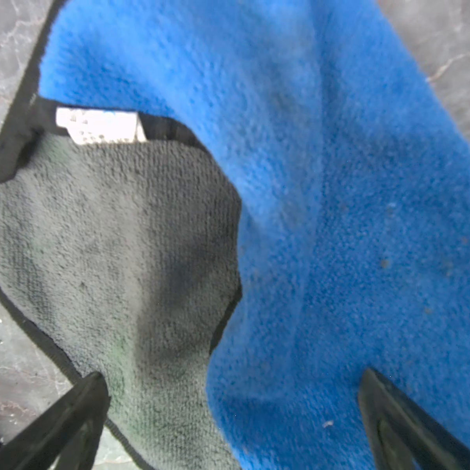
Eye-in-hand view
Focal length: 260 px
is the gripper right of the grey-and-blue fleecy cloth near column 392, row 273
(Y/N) N
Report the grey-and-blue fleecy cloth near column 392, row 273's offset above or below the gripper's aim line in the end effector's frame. It's 1.5in up in the gripper's frame.
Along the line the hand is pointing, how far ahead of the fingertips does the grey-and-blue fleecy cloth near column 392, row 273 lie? It's 0.4in.
